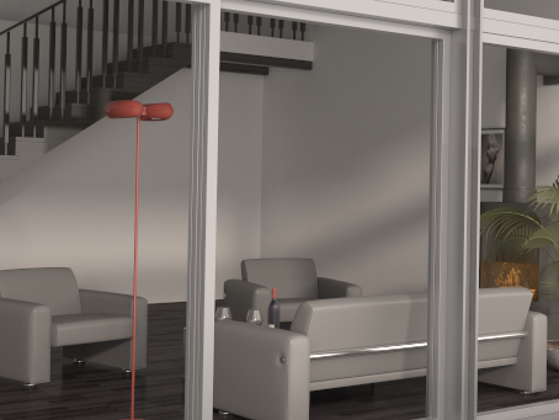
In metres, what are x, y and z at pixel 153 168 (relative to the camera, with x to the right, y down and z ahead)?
(-1.41, -0.48, 12.47)

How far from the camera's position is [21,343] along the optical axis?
7.32 meters

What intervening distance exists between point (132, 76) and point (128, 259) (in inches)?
87.5

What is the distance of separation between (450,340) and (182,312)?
6.03 meters

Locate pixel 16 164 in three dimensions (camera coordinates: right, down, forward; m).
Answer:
(-2.46, -0.43, 10.52)

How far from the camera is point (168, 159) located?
12.6m

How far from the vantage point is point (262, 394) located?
6.06 m

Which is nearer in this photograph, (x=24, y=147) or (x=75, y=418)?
(x=75, y=418)

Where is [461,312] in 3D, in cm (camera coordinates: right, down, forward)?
(99, 56, 590)

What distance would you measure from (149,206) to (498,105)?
4.32 m

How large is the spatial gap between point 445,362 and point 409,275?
5138mm

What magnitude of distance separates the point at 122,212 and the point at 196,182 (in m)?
7.33

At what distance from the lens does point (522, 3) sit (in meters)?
9.84

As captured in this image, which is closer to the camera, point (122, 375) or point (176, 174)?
point (122, 375)

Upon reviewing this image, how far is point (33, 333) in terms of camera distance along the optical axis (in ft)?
23.8

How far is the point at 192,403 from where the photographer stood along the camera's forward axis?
5.09m

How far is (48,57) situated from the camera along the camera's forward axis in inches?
461

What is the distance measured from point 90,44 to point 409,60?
3200 mm

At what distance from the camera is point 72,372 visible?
790 cm

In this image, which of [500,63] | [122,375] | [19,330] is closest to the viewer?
[19,330]

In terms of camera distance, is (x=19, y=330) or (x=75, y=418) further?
(x=19, y=330)

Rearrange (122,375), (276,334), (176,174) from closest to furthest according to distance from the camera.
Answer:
1. (276,334)
2. (122,375)
3. (176,174)

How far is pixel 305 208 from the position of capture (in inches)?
495
